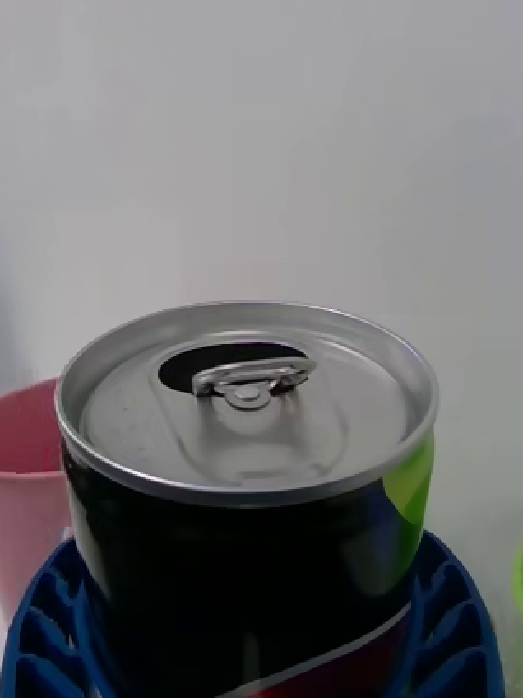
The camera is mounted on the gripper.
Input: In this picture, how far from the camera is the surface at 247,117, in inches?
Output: Approximately 19.7 inches.
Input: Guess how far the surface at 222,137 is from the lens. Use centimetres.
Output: Somewhere near 53.0 centimetres.
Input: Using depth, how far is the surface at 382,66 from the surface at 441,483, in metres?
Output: I'd say 0.284 metres.
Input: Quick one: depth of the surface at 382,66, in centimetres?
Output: 39.7 centimetres from the camera.
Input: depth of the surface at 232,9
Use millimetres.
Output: Approximately 478 millimetres.
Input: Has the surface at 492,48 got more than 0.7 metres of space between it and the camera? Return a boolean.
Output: false
